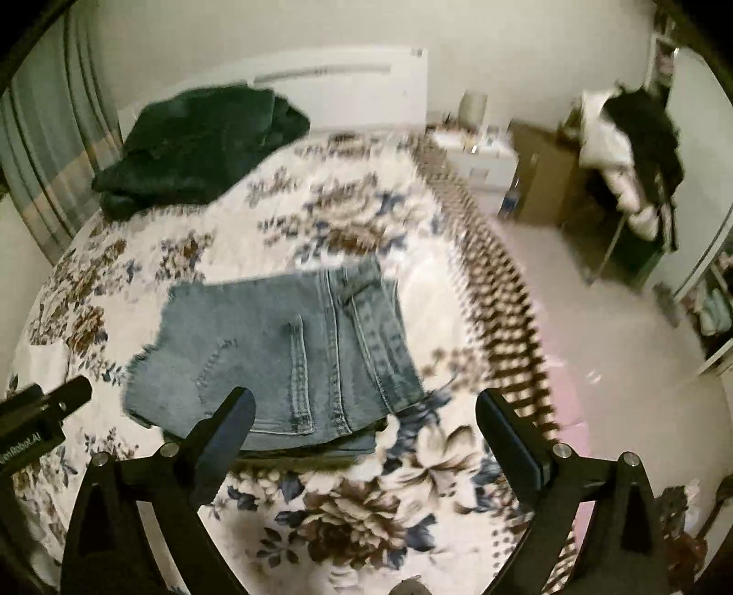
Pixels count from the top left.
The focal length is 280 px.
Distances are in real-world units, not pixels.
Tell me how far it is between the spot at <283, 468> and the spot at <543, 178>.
165.0 cm

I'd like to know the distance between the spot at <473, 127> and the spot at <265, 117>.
107.8 cm

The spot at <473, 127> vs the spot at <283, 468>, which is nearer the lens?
The spot at <283, 468>

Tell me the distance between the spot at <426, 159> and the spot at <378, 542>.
104.7 cm

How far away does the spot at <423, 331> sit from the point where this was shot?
45.3 cm

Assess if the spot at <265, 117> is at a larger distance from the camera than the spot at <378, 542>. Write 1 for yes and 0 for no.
1

